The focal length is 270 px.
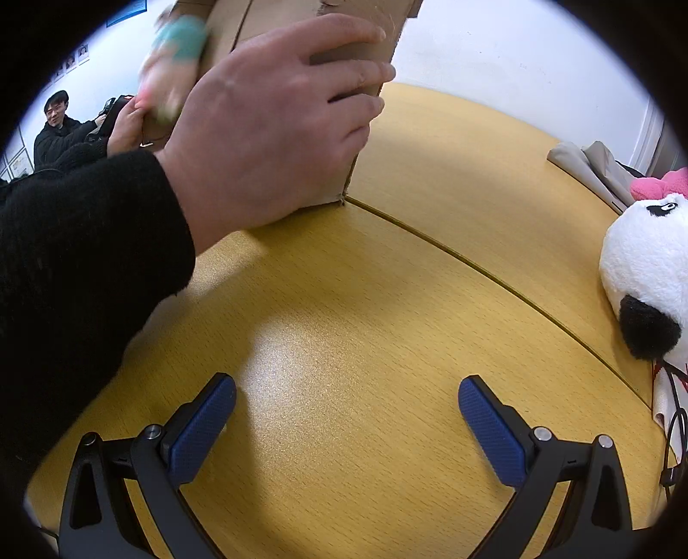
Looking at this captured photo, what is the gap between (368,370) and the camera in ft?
0.43

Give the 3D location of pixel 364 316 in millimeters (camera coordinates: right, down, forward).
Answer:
(11, 10, 149)

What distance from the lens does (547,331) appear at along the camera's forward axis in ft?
0.46

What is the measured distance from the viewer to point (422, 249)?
0.584 ft

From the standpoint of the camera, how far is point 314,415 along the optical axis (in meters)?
0.12

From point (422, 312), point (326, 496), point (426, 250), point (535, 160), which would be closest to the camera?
point (326, 496)

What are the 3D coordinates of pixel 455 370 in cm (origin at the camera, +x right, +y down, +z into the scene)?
(5.9, 3.9, 12.9)

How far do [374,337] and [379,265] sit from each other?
2.01 inches

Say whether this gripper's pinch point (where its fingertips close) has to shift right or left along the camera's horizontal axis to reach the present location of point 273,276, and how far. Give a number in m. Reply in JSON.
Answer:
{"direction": "left", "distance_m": 0.047}

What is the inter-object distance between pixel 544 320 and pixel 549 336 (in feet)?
0.04

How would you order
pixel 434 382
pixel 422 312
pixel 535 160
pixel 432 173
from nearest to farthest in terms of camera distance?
1. pixel 434 382
2. pixel 422 312
3. pixel 432 173
4. pixel 535 160

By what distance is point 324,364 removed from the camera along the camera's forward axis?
132 mm

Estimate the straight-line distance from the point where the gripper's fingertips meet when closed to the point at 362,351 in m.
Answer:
0.01

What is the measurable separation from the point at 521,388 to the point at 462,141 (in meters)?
0.34

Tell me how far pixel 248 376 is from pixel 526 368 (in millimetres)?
158

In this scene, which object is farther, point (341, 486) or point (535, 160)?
point (535, 160)

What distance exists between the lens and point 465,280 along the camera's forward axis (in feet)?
0.53

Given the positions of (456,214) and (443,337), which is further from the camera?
(456,214)

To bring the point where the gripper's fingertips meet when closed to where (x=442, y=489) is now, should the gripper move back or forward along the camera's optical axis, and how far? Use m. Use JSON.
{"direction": "back", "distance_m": 0.036}

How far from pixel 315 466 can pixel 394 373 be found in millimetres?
61

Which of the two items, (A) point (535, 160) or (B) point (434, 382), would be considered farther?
(A) point (535, 160)

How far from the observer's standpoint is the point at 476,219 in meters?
0.20

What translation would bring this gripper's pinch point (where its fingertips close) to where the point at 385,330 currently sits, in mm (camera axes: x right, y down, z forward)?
(21, -19, 14)

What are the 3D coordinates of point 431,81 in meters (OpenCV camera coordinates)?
(0.302, -0.761, 0.665)

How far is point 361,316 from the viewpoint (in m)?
0.15

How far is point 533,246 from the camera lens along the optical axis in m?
0.18

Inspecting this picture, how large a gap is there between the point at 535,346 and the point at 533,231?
123 millimetres
